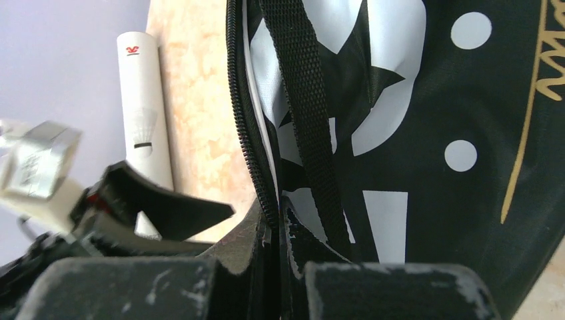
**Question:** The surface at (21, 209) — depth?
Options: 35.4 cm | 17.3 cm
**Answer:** 17.3 cm

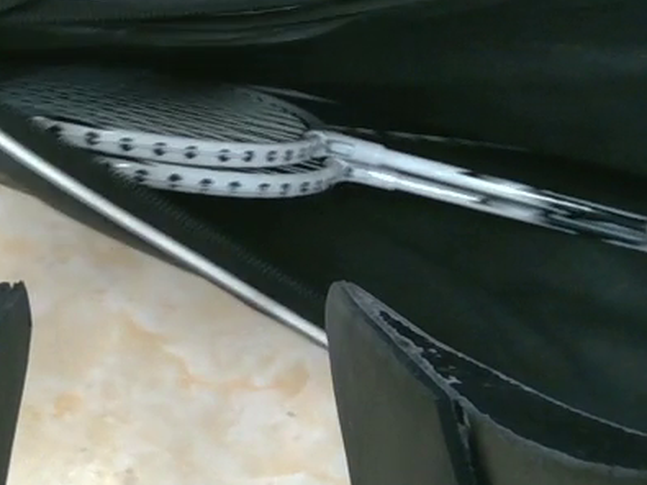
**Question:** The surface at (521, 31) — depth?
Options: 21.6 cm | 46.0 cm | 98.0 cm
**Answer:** 21.6 cm

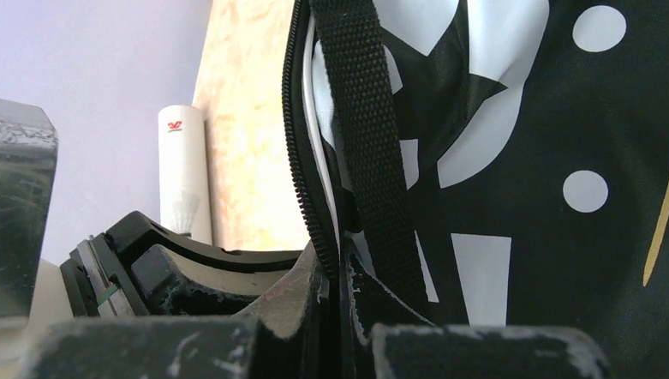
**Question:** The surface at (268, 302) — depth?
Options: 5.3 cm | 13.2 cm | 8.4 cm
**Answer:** 8.4 cm

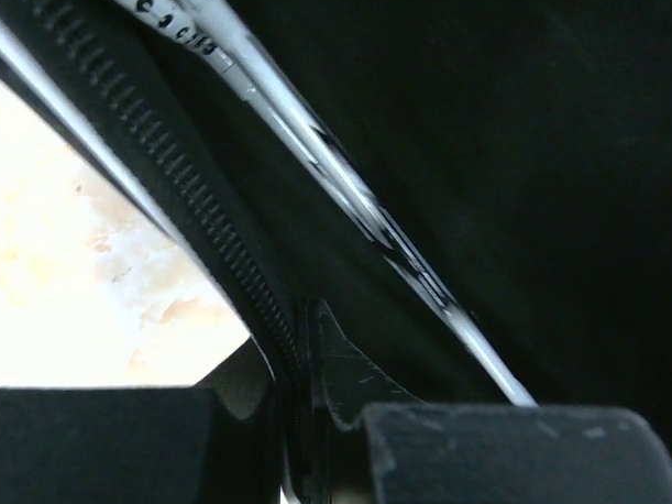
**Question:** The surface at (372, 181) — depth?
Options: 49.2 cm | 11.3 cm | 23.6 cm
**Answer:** 23.6 cm

